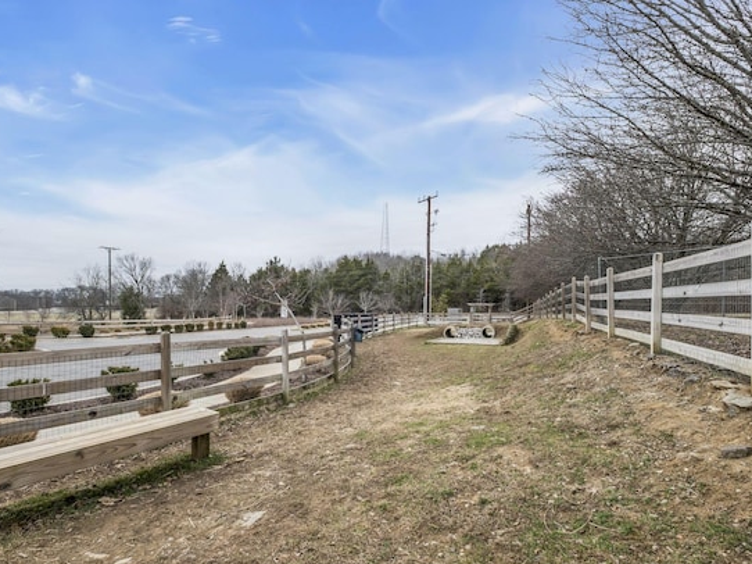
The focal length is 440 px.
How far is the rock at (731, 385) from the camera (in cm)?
351.0
